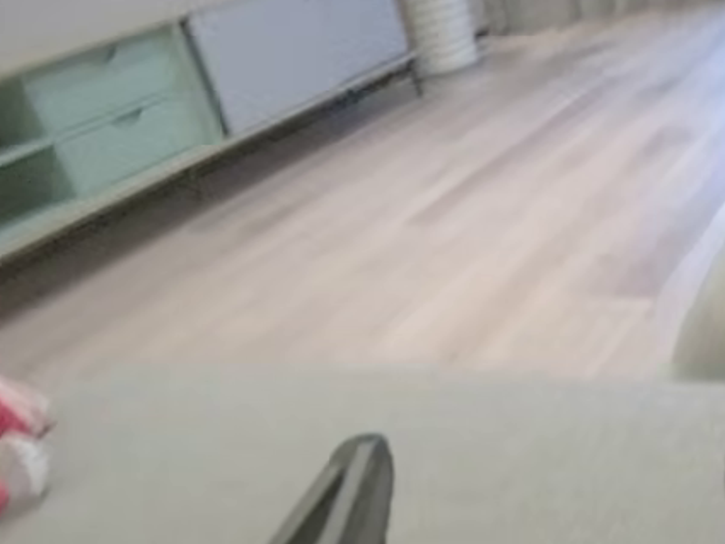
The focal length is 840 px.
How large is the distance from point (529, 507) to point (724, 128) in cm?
184.6

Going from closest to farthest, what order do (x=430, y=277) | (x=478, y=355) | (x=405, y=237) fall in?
(x=478, y=355) → (x=430, y=277) → (x=405, y=237)

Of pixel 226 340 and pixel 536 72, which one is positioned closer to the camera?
pixel 226 340

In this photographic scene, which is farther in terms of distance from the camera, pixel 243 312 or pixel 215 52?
pixel 215 52

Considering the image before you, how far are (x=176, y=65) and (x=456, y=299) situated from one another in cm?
127.3

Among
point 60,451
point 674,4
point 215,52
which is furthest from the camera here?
point 674,4

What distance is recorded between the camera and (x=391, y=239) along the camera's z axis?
6.252 ft

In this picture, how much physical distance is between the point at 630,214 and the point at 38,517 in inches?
54.63

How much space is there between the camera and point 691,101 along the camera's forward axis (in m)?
2.189

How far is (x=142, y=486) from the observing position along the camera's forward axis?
44.2cm

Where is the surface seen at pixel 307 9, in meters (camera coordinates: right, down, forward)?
(-0.149, -0.791, 2.783)

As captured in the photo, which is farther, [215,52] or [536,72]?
[536,72]

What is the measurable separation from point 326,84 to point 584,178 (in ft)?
3.840

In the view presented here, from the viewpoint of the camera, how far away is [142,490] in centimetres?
43.8

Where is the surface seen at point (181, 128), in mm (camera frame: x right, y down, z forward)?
(-463, -371, 2462)

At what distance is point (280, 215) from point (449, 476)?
1.972 metres

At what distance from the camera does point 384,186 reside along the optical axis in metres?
2.275

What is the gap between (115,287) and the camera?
2.159 meters

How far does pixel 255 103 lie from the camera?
8.571ft

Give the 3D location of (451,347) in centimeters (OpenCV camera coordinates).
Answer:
(13.8, 11.8, 133.7)

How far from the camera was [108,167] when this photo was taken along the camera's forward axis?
230.5cm

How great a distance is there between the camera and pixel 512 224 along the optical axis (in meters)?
1.764

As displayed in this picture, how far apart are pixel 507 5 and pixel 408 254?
8.553 ft
